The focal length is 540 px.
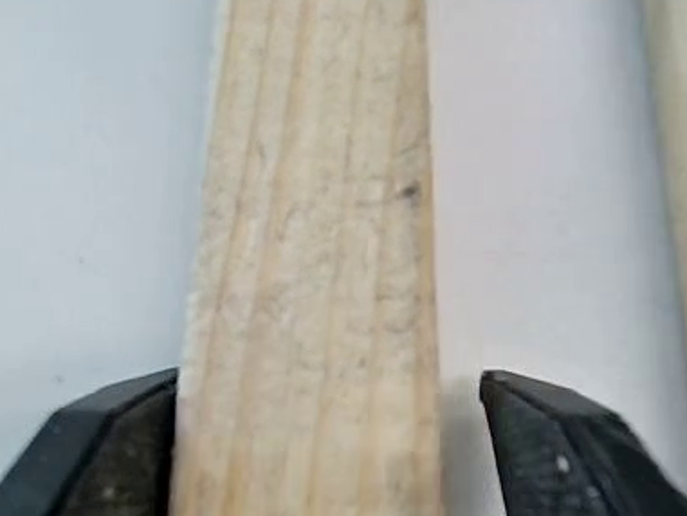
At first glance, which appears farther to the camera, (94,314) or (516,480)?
(94,314)

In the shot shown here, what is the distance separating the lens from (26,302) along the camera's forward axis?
0.355 feet

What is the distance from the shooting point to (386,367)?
3.21 inches

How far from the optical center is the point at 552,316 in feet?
0.366

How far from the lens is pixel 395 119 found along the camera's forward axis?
102 millimetres

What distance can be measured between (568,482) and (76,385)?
8.8cm

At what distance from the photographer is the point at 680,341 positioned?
0.360ft

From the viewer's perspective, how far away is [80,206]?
117 mm

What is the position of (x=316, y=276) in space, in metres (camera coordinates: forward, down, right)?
(0.088, 0.003, -0.004)

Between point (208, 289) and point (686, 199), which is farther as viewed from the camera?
point (686, 199)

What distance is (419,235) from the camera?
95 millimetres

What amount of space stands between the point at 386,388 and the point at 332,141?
1.81 inches

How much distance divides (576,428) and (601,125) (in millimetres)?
86

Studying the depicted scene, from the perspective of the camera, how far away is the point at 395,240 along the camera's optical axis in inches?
3.72

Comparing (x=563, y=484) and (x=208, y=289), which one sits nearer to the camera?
(x=563, y=484)

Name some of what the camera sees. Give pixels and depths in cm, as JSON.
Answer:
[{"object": "leg", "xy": [311, 221], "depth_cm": 9.6}]

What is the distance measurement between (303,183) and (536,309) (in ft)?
0.176

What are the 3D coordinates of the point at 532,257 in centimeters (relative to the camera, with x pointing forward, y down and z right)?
(11.7, 0.0, 4.0)
